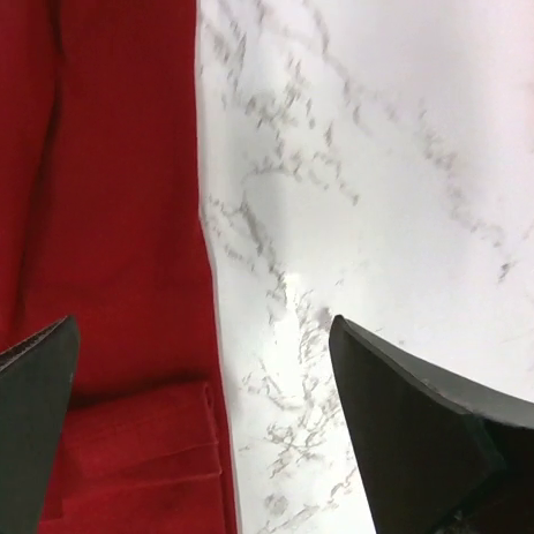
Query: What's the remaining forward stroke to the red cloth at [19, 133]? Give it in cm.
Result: 9.4 centimetres.
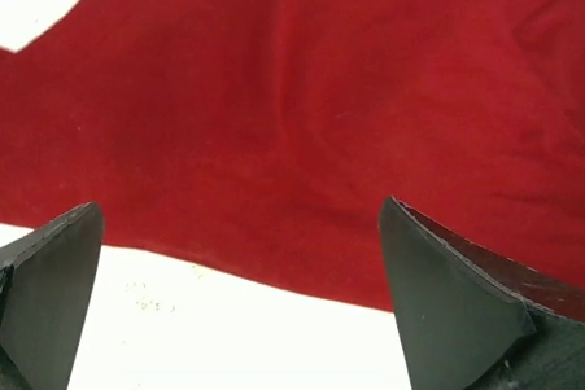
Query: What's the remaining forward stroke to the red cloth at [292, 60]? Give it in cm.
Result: 16.1 centimetres.
